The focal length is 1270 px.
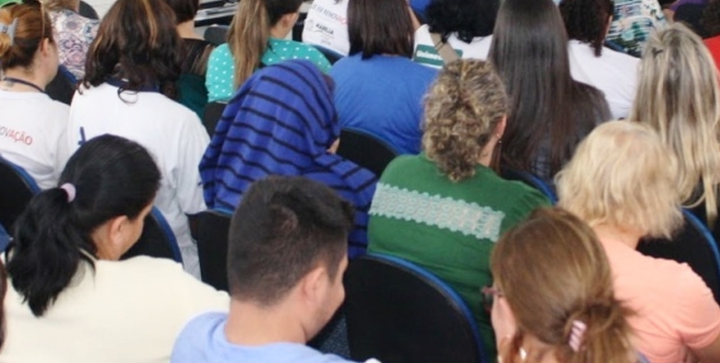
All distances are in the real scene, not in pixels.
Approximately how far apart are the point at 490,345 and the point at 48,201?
1.01 metres

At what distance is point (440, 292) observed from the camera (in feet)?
8.53

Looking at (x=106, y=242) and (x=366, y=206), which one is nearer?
(x=106, y=242)

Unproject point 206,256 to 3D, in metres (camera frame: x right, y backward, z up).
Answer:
(-0.39, -3.28, -0.19)

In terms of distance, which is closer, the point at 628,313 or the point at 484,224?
the point at 628,313

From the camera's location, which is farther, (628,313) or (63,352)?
(63,352)

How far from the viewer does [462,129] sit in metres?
2.78

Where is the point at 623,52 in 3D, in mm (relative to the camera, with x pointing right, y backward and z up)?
(957, -4584, 469)

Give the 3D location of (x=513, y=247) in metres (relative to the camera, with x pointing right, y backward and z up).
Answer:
(0.23, -1.87, -0.10)

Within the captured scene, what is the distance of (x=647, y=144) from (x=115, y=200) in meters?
1.09

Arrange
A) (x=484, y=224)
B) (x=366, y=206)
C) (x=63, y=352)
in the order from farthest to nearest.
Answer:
(x=366, y=206), (x=484, y=224), (x=63, y=352)

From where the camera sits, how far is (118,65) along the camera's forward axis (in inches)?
149

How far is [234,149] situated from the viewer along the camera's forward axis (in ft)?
11.0

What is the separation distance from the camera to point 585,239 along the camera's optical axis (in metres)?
1.83

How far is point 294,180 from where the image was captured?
2.19 metres

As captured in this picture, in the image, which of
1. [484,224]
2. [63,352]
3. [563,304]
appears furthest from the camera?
[484,224]

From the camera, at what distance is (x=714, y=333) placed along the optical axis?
96.1 inches

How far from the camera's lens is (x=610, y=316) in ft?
5.70

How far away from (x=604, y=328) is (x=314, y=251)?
0.56 m

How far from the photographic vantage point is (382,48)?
403cm

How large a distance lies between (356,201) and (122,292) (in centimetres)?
111

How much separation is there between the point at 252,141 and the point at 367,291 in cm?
71

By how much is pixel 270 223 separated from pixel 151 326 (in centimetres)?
38
